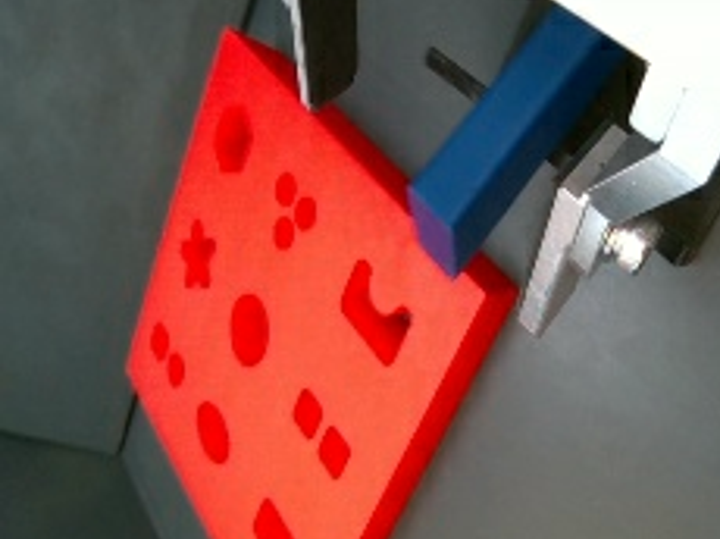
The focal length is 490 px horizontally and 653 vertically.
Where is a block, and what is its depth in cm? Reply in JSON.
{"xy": [461, 195], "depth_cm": 16.5}
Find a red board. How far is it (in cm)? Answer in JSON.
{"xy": [298, 361], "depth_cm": 29.6}
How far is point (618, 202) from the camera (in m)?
0.097
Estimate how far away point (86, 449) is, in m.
0.501
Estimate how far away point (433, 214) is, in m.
0.166
